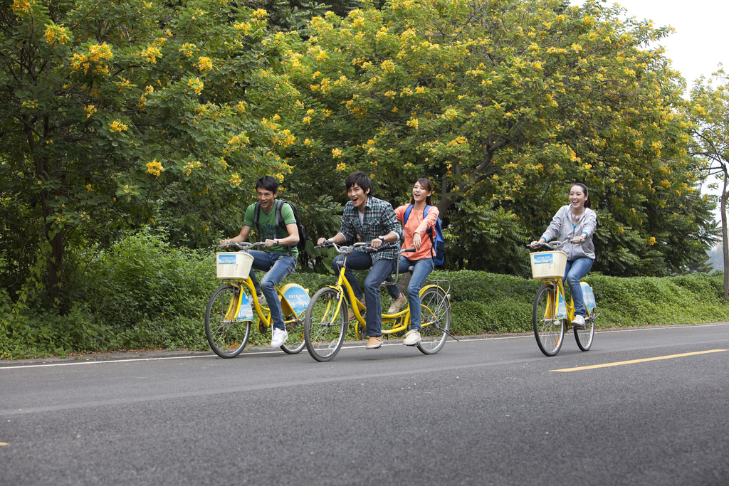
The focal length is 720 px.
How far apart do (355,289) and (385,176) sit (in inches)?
287

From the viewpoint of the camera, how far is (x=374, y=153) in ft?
48.1

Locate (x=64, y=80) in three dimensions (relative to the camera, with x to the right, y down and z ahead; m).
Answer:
(-3.70, -2.00, 8.87)

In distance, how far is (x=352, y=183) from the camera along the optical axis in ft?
26.4

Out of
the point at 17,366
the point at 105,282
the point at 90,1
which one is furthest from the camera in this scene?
the point at 105,282

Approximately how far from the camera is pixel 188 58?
9219 mm

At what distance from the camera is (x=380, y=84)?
15227mm

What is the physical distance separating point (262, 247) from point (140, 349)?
2.46 metres

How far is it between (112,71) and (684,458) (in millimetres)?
7707

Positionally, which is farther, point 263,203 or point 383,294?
point 383,294

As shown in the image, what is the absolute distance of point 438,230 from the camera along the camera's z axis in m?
8.76

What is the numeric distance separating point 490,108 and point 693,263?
2255 cm

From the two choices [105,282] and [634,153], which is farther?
[634,153]

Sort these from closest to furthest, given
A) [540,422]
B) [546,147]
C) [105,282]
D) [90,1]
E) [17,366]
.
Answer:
[540,422], [17,366], [90,1], [105,282], [546,147]

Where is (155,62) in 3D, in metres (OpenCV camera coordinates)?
(-2.57, -2.22, 8.86)

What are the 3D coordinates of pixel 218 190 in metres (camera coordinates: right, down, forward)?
(-1.90, -0.69, 9.41)

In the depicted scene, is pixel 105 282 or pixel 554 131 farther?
pixel 554 131

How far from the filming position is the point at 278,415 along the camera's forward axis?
473 cm

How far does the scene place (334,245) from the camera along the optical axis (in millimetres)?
7957

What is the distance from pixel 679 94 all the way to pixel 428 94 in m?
8.74

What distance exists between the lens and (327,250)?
1800 centimetres

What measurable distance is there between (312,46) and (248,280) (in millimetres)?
10316

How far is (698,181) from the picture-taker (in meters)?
20.7
